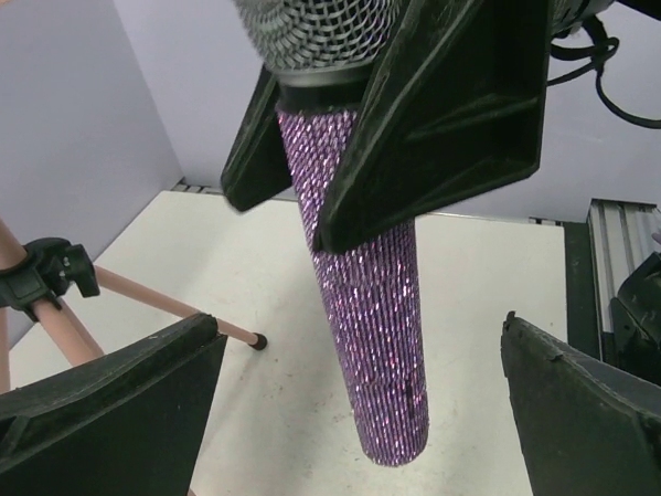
Q1. Can you tell how far the silver-headed purple microphone at column 320, row 39 is from the camera?
A) 4.7 inches
B) 23.9 inches
C) 8.1 inches
D) 13.9 inches
A1. A

Q2. Measure the sideways offset of the silver-headed purple microphone at column 320, row 39 from the jaws. Use inches.
A2. left by 0.4 inches

